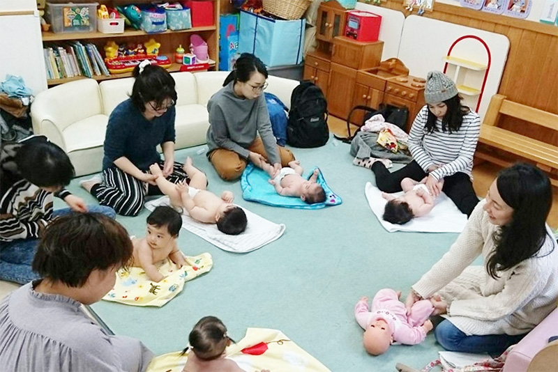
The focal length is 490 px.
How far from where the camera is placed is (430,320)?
216 centimetres

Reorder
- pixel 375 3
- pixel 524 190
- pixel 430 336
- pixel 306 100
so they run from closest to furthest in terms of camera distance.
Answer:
pixel 524 190, pixel 430 336, pixel 306 100, pixel 375 3

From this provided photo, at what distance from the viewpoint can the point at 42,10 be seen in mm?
3549

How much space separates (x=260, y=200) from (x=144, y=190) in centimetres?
70

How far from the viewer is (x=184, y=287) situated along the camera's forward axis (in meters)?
2.26

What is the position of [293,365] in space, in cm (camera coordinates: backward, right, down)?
(-185, 6, 67)

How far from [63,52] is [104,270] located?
9.91 ft

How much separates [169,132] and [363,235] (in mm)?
1307

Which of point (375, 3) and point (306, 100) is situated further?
point (375, 3)

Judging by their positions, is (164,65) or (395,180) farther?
(164,65)

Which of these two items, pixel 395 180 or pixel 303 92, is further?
pixel 303 92

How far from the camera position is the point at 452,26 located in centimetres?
416

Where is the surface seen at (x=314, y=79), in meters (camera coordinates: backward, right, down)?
(-4.96, 0.36, -1.07)

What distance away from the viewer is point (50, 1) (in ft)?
12.0

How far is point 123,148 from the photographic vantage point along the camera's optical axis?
275 centimetres

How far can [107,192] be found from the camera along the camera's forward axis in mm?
2803

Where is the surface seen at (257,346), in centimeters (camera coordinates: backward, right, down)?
(-191, -8, 63)

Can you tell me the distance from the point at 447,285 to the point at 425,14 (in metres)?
2.94

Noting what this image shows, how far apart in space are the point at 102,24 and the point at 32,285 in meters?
3.11

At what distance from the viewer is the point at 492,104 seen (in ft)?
12.9

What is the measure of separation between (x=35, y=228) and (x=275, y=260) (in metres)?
1.13

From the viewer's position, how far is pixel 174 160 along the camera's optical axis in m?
3.12

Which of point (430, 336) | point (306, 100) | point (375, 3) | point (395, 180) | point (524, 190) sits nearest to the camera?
point (524, 190)
